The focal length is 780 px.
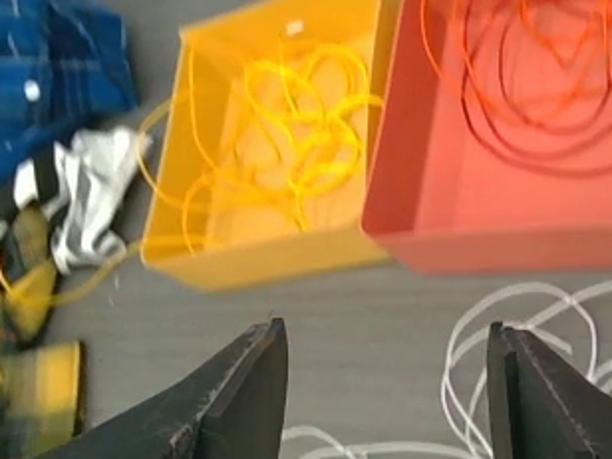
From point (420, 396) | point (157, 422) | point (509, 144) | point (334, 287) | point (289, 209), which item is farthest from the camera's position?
point (289, 209)

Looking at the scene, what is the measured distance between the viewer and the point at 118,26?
0.756 metres

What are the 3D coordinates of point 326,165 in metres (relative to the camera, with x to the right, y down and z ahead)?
(0.016, -0.045, 0.558)

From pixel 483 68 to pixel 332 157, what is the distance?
124 millimetres

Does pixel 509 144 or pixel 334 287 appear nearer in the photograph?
pixel 509 144

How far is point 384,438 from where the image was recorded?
17.48 inches

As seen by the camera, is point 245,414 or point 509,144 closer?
point 245,414

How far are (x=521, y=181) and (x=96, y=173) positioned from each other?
1.228ft

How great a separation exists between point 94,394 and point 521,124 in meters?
0.375

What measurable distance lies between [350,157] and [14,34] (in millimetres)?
345

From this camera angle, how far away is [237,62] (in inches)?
25.05

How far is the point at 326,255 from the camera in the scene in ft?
1.623

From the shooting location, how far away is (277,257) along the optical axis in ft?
1.660

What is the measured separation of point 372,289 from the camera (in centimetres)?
49.4

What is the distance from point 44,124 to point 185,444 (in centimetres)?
67.4

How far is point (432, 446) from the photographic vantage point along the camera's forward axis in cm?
42.4

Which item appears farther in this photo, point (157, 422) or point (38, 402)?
point (38, 402)

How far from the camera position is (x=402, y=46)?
1.610 feet

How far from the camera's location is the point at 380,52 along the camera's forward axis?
0.503 metres

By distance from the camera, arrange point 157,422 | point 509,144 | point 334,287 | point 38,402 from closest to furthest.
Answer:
point 157,422 → point 509,144 → point 334,287 → point 38,402

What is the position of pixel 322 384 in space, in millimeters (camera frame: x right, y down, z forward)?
(11, 97, 487)

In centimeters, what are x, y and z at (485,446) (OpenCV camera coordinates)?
(9.4, 11.4, 39.7)

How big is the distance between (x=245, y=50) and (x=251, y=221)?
0.458ft
